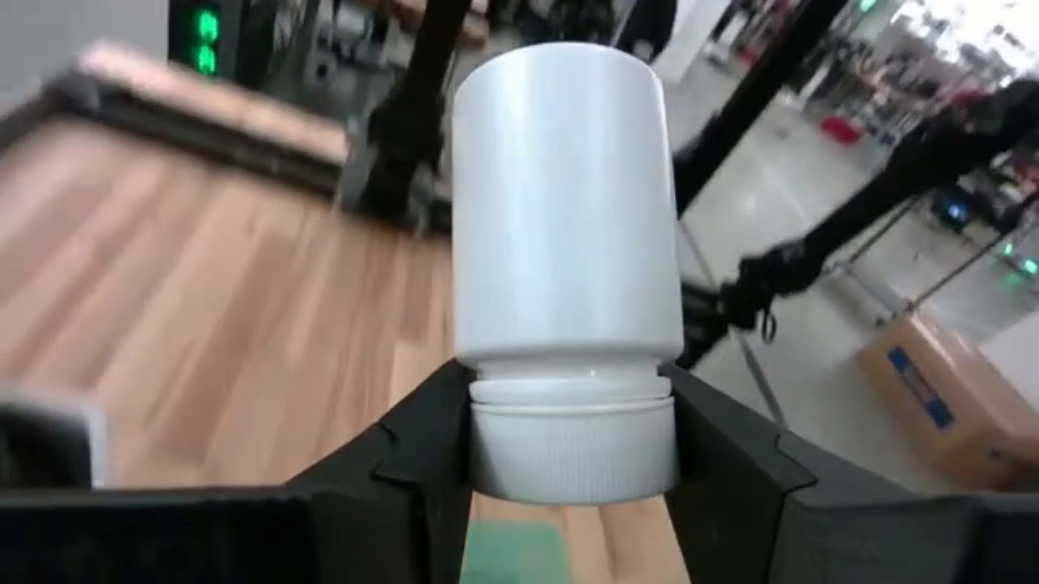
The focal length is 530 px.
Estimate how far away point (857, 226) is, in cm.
77.9
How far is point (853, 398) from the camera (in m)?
2.88
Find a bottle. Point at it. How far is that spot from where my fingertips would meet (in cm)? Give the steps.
Where the fingertips would meet: pixel (572, 388), depth ≈ 11.0 cm
Bottle: pixel (569, 299), depth ≈ 8.6 cm
Ahead = object depth − fingertip depth = 8.6 − 11.0 = -2.4 cm
Right of the fingertips ≈ -0.3 cm
Down from the fingertips ≈ -1.9 cm
Distance = √(ahead² + right² + down²) = √((-2.4)² + (-0.3)² + (-1.9)²) = 3.1 cm
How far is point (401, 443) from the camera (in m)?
0.07
